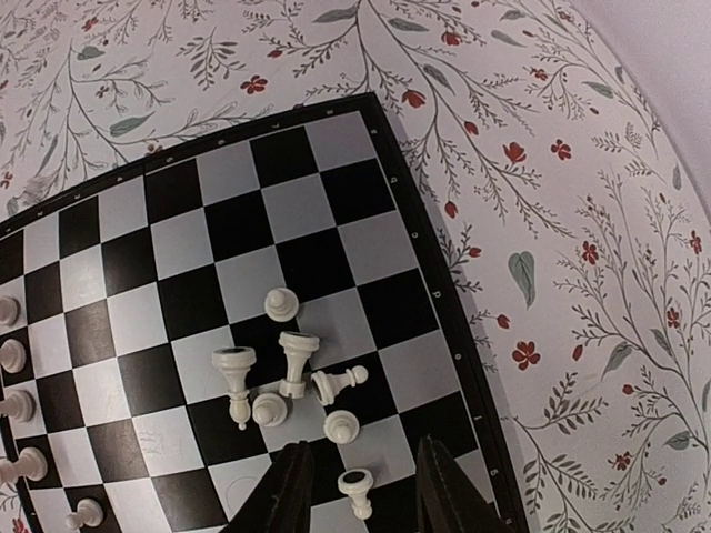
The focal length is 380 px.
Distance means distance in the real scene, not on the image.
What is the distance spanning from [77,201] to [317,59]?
7.12 inches

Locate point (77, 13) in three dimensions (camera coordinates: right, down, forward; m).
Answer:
(-0.276, -0.247, 0.245)

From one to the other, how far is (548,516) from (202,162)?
0.28 meters

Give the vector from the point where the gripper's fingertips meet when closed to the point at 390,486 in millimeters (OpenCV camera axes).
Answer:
(14, 52, 62)

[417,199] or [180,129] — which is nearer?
[417,199]

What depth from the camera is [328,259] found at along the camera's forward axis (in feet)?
0.59

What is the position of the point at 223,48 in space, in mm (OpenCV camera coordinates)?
(-97, -156, 233)

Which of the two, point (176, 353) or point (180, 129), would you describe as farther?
point (180, 129)

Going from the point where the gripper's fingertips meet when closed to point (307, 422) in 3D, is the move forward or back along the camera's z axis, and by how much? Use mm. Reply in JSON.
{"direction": "forward", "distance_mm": 68}

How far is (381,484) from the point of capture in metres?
0.16

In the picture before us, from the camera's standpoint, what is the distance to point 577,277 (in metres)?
0.20

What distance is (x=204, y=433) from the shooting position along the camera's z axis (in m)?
0.16

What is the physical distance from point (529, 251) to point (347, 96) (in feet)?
0.48

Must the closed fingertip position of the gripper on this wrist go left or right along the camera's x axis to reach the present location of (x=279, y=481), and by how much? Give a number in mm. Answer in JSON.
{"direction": "left", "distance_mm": 18}

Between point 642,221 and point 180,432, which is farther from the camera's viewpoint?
point 642,221

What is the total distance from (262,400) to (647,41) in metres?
0.43

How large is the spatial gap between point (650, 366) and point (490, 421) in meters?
0.13

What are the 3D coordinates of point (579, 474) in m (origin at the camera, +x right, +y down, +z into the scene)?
(0.132, 0.126, 0.175)

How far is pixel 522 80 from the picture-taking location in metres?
0.24

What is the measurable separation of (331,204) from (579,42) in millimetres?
285

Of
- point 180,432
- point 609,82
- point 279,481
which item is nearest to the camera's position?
point 279,481

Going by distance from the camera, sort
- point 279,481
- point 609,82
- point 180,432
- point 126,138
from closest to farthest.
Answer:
point 279,481
point 180,432
point 126,138
point 609,82

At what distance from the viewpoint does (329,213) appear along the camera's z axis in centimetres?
18.8

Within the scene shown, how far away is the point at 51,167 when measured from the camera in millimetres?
203

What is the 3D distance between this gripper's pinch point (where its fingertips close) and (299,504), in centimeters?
2.3

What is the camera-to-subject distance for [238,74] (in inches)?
8.92

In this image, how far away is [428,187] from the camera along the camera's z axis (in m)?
0.21
